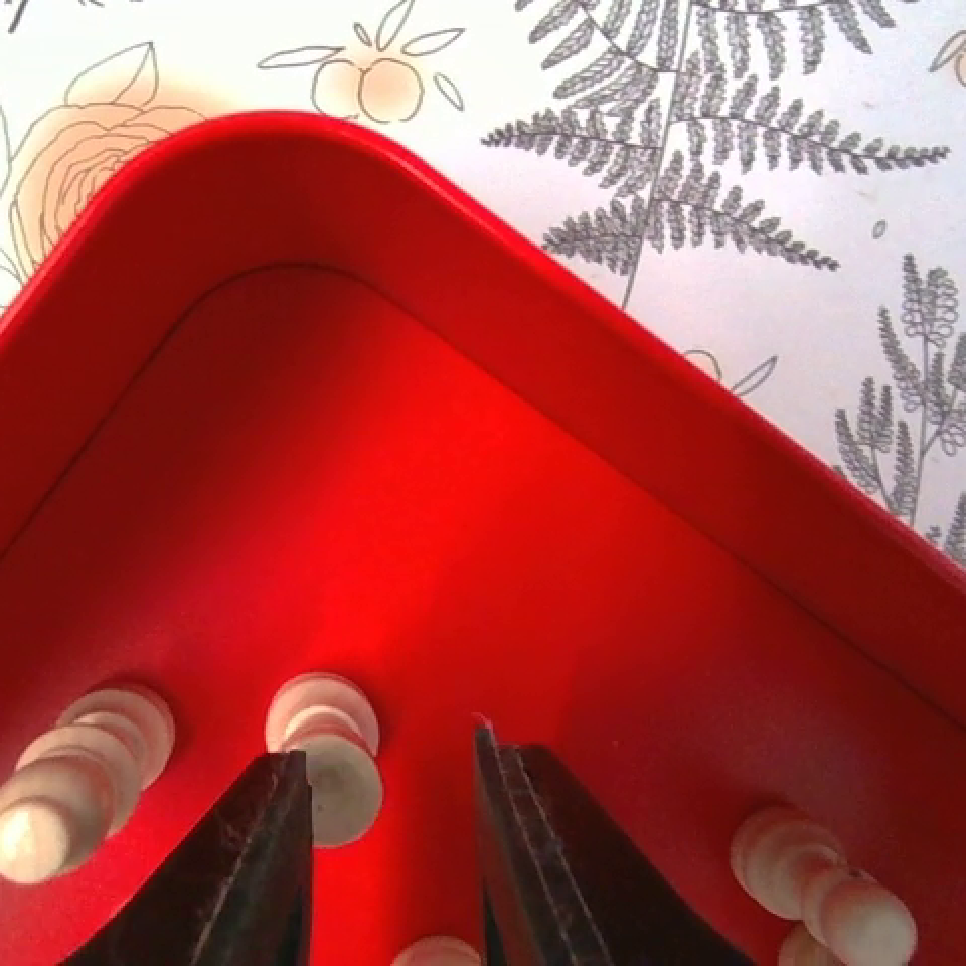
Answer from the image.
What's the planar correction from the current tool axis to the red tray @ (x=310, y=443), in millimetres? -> In the tool frame, pointing the fingers straight at the red tray @ (x=310, y=443) calls for a shift of 16 millimetres left and 23 millimetres up.
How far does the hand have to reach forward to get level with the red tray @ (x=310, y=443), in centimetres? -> Along where the gripper points, the separation between its tips and the red tray @ (x=310, y=443) is 4.7 centimetres.
